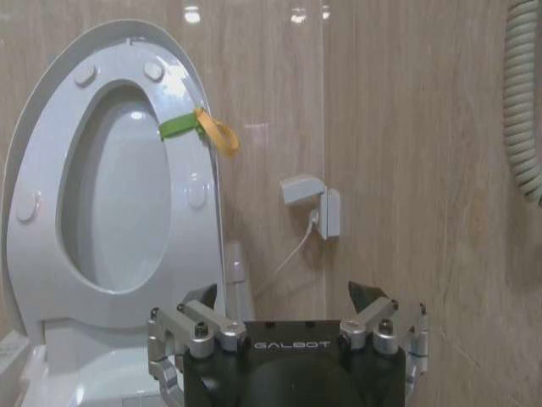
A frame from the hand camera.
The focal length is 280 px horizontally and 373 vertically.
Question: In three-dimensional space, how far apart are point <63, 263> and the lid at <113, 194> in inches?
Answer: 5.0 in

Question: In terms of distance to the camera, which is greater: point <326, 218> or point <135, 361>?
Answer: point <326, 218>

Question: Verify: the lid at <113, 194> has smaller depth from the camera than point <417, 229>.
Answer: no

